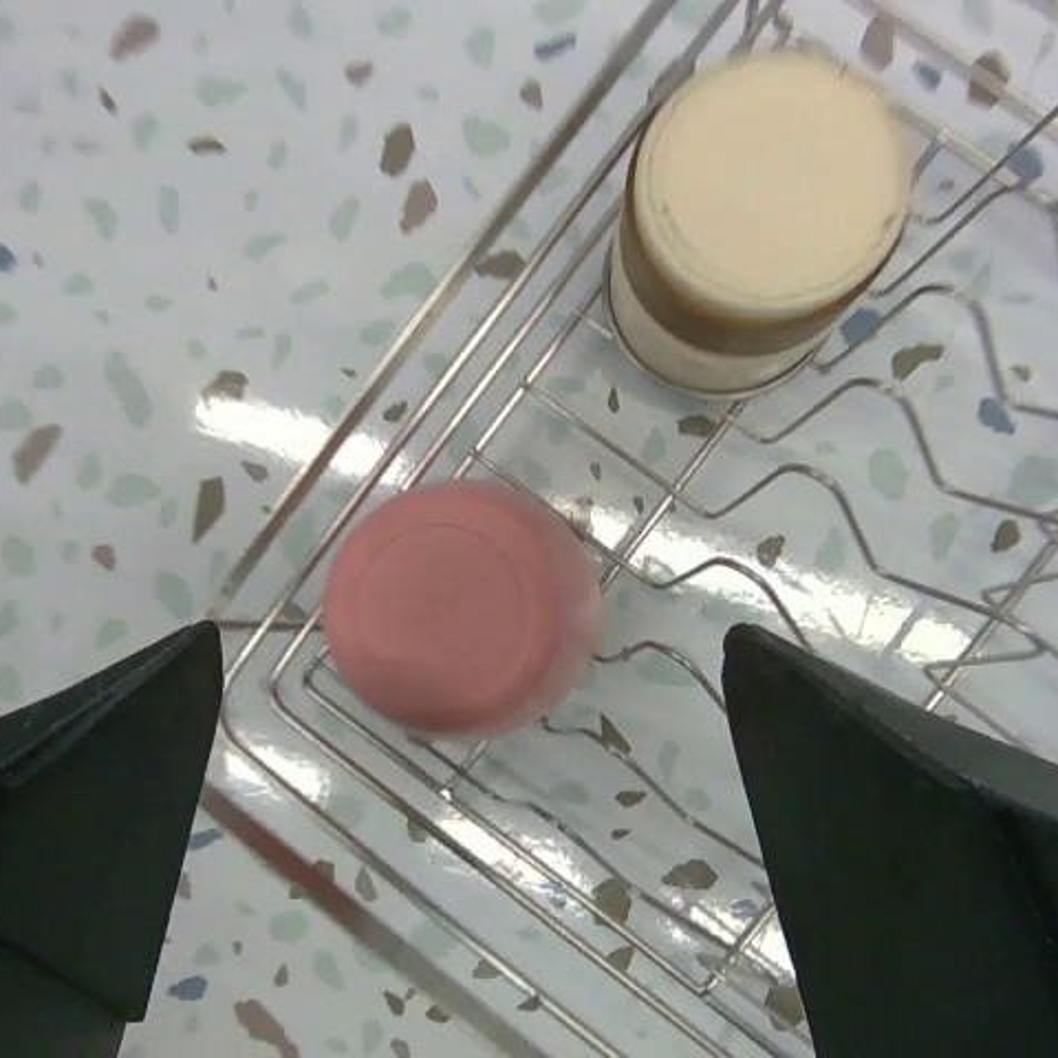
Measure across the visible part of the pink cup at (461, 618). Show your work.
True span ≈ 5.6 cm
Edges: (461, 481), (461, 735)
Apparent span = 735 - 481 = 254 px
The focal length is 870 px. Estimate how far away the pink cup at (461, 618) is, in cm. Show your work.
Distance from the camera = focal length × true span / apparent span = 870 × 5.6 / 254 = 19.2 cm
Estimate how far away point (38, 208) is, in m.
0.338
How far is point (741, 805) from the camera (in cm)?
31.3
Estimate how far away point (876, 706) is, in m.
0.102
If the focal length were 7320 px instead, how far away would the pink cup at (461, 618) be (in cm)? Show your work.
Distance from the camera = focal length × true span / apparent span = 7320 × 5.6 / 254 = 161.4 cm
